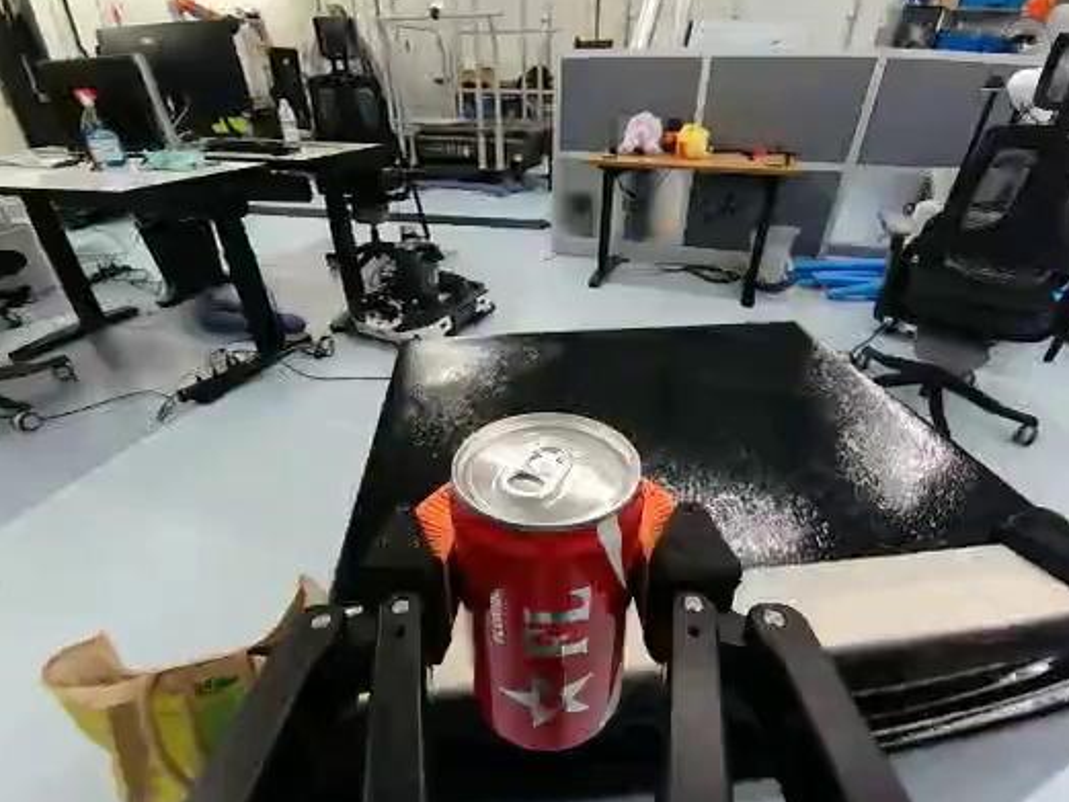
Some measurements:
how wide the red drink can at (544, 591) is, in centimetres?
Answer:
4.7
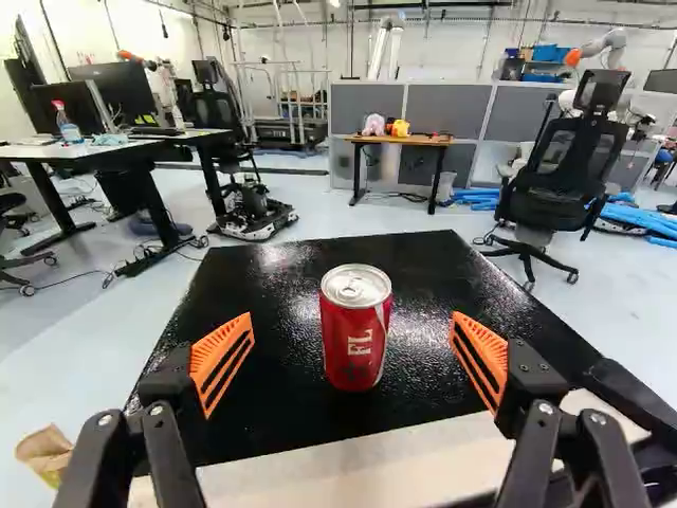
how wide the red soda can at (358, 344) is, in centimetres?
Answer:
5.4
